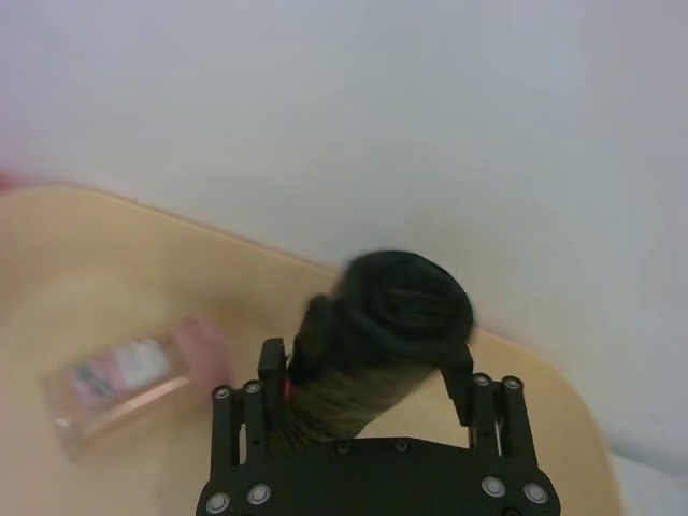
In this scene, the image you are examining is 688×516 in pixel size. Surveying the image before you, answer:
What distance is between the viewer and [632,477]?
0.304 metres

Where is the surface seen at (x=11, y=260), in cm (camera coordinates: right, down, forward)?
(-18.2, 0.1, 22.7)

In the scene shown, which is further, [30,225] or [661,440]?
[661,440]

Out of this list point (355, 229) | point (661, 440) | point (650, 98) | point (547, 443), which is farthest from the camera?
point (661, 440)

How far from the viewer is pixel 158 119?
0.194 m

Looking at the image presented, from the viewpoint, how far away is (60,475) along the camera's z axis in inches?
7.91

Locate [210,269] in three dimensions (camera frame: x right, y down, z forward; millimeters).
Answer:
(-75, 6, 235)

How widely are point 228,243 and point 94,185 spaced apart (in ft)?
0.286

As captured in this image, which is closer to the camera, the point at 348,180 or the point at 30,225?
the point at 348,180

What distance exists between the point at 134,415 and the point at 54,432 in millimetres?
42

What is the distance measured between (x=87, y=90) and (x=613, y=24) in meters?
0.211

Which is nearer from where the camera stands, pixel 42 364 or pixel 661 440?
pixel 42 364

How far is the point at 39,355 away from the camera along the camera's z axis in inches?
8.92

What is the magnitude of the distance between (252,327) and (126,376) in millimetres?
75

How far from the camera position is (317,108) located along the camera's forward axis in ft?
0.555

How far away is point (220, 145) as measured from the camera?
19.5 centimetres

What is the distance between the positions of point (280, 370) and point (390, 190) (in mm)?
90

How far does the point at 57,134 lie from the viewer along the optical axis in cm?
21.8

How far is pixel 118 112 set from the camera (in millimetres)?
197

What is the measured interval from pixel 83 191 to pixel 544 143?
0.216 metres

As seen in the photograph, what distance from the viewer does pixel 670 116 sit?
13.8cm

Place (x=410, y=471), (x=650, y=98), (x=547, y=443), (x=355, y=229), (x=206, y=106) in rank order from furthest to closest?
(x=547, y=443)
(x=355, y=229)
(x=206, y=106)
(x=650, y=98)
(x=410, y=471)

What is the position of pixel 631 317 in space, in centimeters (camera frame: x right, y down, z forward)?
(14.5, 3.0, 21.2)
